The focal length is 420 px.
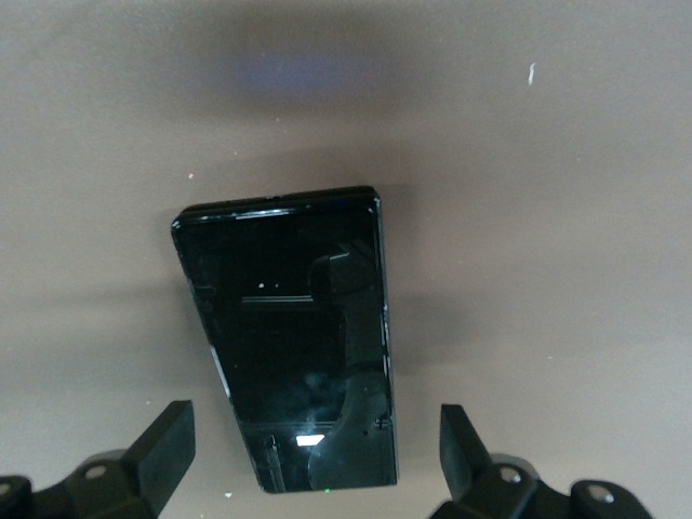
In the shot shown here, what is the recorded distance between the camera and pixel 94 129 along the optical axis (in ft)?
0.430

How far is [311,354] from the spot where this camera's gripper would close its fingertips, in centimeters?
2.3

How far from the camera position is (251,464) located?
0.206m

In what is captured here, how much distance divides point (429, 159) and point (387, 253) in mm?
39

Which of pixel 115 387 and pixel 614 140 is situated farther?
pixel 115 387

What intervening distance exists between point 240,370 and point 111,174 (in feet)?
0.292

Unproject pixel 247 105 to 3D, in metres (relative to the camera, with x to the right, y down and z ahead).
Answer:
(-0.032, -0.048, 0.130)

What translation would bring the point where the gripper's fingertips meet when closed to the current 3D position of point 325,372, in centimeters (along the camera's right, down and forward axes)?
(0.1, -1.3, 1.2)

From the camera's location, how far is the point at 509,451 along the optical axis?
22.8 centimetres

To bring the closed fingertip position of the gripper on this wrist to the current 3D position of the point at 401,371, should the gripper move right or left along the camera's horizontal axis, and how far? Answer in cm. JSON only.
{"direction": "right", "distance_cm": 3.5}

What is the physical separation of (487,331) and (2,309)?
7.82 inches

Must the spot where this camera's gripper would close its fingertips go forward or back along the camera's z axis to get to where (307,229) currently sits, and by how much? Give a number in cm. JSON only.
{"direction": "back", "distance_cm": 2.1}

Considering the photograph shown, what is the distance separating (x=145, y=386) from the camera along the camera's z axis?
190mm

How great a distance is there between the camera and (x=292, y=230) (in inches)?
5.61

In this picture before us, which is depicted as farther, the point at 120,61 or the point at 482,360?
the point at 482,360

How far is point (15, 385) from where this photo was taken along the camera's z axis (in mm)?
185

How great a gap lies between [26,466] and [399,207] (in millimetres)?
232

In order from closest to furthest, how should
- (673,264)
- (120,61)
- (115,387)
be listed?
(120,61) → (673,264) → (115,387)

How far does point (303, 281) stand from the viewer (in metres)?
0.153

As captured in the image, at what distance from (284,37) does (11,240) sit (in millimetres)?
121

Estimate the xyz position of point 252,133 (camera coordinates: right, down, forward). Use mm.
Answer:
(-31, -41, 134)

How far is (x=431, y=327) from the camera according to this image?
18.0cm

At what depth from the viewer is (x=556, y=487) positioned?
248mm

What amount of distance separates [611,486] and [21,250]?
19.7 centimetres

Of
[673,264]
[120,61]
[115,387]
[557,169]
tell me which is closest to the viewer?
[120,61]

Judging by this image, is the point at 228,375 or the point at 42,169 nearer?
the point at 42,169

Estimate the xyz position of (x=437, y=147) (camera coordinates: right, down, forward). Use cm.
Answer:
(3.0, -3.8, 13.9)
